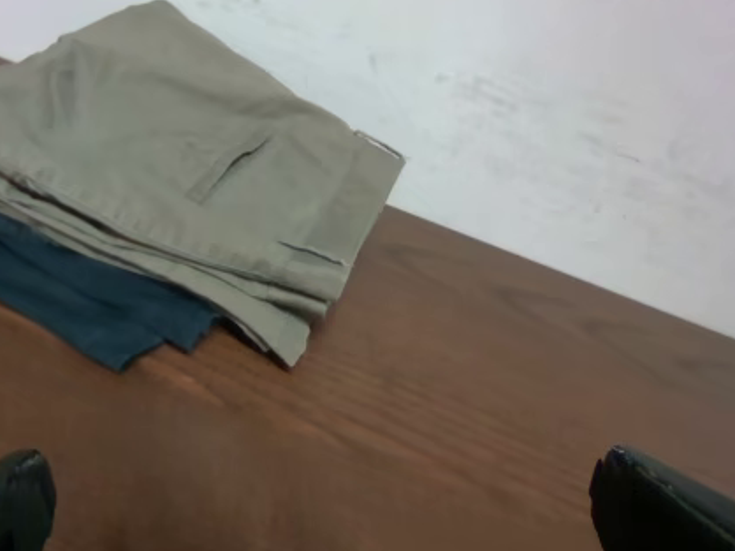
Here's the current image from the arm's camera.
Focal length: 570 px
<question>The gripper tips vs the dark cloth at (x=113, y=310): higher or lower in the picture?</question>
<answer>The gripper tips are lower in the picture.</answer>
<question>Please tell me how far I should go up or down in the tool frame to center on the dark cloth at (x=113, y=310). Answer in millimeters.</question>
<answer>For the arm to point straight at the dark cloth at (x=113, y=310), its up/down shift in gripper coordinates is 84 millimetres down.</answer>
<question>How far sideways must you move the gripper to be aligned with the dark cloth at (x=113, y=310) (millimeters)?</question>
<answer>Laterally, the dark cloth lies away from the gripper tips by 118 millimetres to the left.</answer>
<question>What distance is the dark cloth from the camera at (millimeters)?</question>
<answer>In this image, the depth of the dark cloth is roughly 317 millimetres.</answer>
